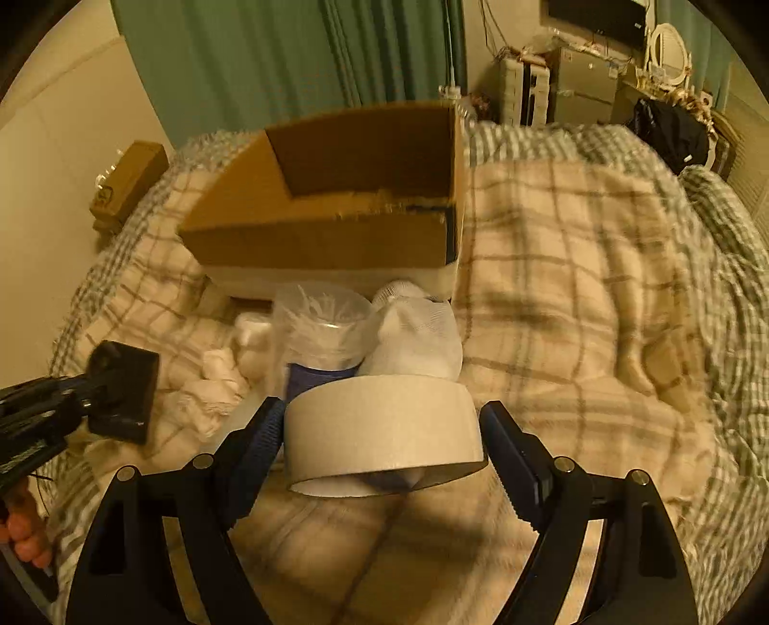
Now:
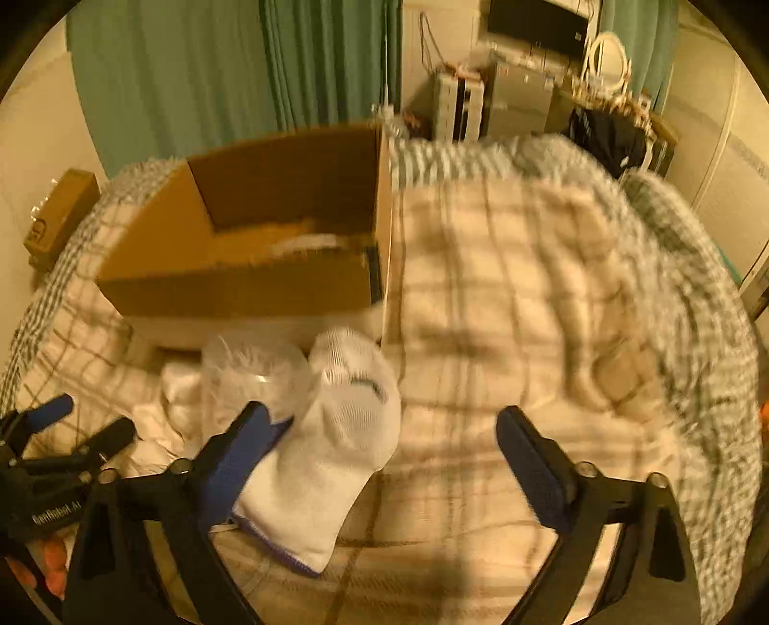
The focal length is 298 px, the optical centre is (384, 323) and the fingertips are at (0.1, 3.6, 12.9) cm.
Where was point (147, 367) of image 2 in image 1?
[219, 316]
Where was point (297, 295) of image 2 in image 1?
[378, 249]
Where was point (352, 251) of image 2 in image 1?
[432, 209]
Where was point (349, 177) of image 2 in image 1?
[424, 149]
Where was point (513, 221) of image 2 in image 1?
[577, 204]
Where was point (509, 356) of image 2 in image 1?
[567, 328]
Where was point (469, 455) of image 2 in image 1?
[523, 414]
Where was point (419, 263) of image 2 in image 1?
[488, 235]
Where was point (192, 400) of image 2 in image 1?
[263, 346]
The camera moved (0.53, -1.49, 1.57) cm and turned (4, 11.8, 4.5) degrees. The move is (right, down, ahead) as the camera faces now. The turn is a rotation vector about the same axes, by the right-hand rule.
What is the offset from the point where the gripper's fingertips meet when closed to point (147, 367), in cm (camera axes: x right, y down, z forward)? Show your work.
In image 1: (219, 316)
Lens distortion: too large to triangulate
Estimated depth ≈ 21.5 cm
Right of the camera ≈ -22.7 cm
Down from the camera ≈ 4.2 cm
Offset = (right, down, depth) − fingertips = (-22.7, 4.2, 21.5) − (0.1, 3.6, 12.9) = (-22.8, 0.6, 8.6) cm
Would the fingertips close on that exact spot? no
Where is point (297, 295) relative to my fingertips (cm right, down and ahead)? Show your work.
In image 1: (378, 249)
Lens distortion: small
With the camera's turn undone = (378, 249) rotated by (-4, -11.8, -4.5) degrees = (311, 272)
Parallax in y = 272 − 295 = -23 px
Pixels from centre = 272 − 323 = -51 px
Depth = (focal length × move down − pixels from centre × move ahead) ÷ parallax = (298 × (-1.49) − (-51) × 1.57) ÷ (-23) = (-444.02 − (-80.07)) ÷ (-23) = -363.95 ÷ (-23) = 15.8 cm
Right of the camera ≈ -4.8 cm
Down from the camera ≈ -1.5 cm
Offset = (right, down, depth) − fingertips = (-4.8, -1.5, 15.8) − (0.1, 3.6, 12.9) = (-4.9, -5.1, 2.9) cm
Would the fingertips close on that exact spot? no
